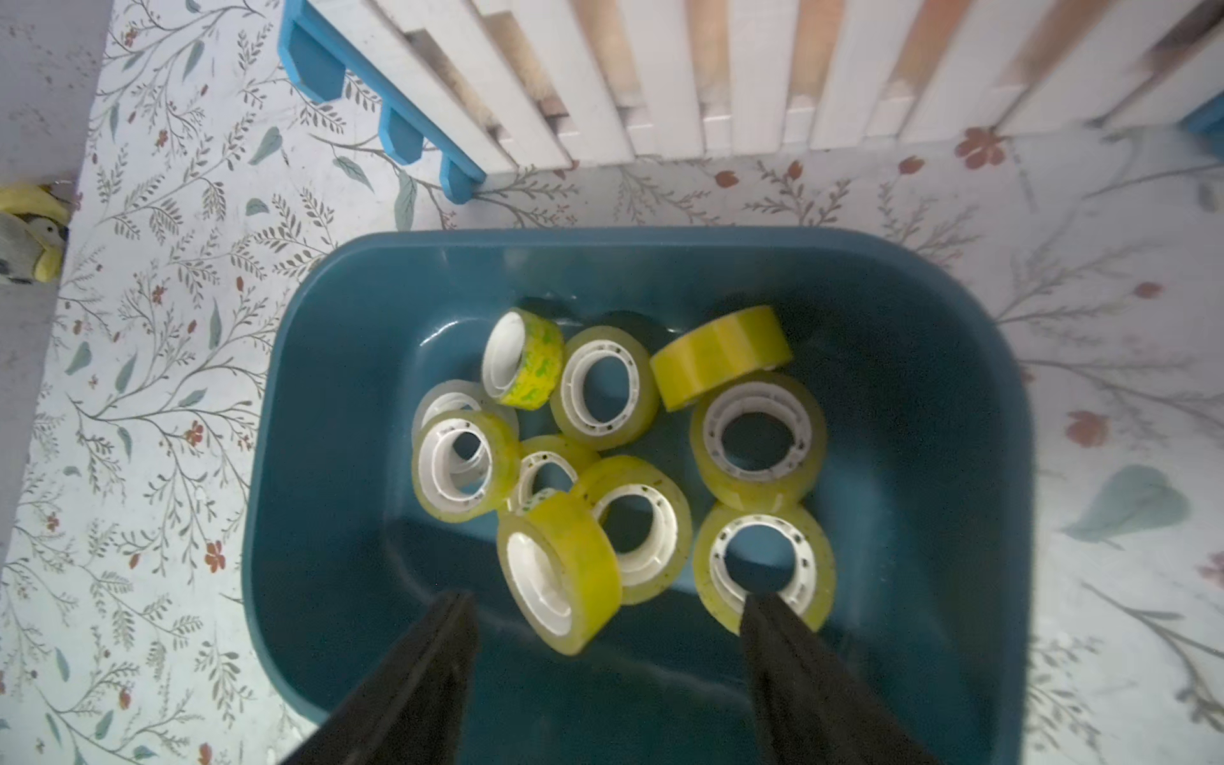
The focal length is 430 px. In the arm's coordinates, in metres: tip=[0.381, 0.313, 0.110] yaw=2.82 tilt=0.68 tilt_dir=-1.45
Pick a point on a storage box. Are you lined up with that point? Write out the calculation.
Storage box: at (319, 462)
Where the gripper would land if lowered vertically: (669, 546)
Error right in the picture ≈ -0.148 m
Error up in the picture ≈ 0.027 m
Picture right, in the arm's axes = (cos(yaw), sin(yaw)) = (cos(2.82), sin(2.82)) = (-0.949, 0.316)
Picture up, in the arm's axes = (-sin(yaw), cos(yaw)) = (-0.316, -0.949)
Move = error right × picture right + error up × picture up = -0.148 × (-0.949, 0.316) + 0.027 × (-0.316, -0.949) = (0.132, -0.072) m
Goal = tip + move = (0.381, 0.313) + (0.132, -0.072) = (0.513, 0.241) m
Distance to move = √(0.132² + (-0.072)²) = 0.150 m
Lined up (within 0.02 m)? 0.150 ≥ 0.02, so no
